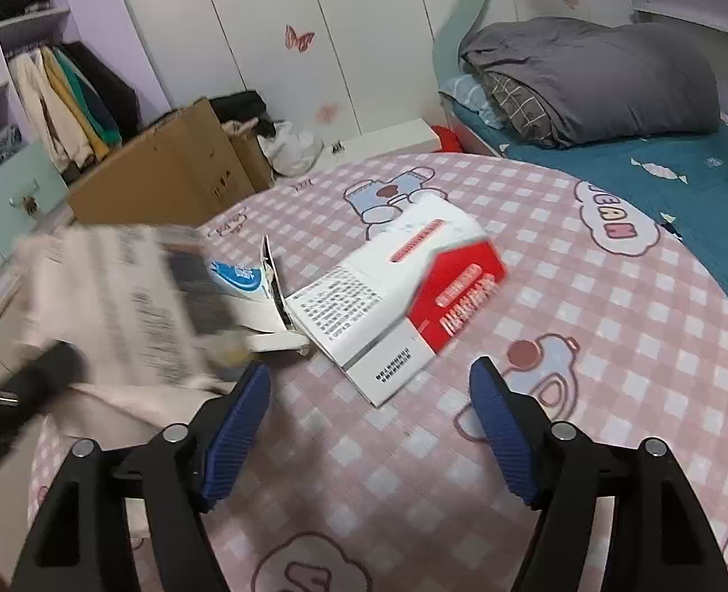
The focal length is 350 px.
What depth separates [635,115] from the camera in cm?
64.3

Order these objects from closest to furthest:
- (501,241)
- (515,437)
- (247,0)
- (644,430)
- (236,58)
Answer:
(515,437) < (644,430) < (501,241) < (247,0) < (236,58)

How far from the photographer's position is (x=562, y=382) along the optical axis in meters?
0.13

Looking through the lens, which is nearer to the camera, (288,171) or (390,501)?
(390,501)

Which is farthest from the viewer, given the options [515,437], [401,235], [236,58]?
[236,58]

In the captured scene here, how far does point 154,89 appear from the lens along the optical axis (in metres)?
1.06

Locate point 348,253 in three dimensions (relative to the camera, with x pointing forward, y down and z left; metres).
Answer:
(0.251, -0.031, 0.011)

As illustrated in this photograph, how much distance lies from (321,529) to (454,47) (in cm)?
149.8

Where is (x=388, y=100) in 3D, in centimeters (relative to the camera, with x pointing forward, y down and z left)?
(127.4, -80.8, -9.9)

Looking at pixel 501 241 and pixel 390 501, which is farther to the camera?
pixel 501 241

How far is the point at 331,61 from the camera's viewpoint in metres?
1.14

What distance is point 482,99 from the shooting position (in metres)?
1.01

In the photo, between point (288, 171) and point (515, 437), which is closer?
point (515, 437)

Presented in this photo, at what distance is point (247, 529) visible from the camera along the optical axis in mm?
129

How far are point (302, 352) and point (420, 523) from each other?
0.11 metres

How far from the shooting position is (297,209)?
1.077 feet

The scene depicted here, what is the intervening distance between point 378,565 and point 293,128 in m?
1.37

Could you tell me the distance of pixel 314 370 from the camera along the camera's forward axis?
0.610ft

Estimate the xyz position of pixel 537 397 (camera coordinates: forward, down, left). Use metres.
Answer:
(0.135, 0.046, -0.076)

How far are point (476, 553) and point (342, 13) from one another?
4.880ft

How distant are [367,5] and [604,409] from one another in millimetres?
1448

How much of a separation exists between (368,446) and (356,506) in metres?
0.03

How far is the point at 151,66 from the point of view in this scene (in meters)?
1.01
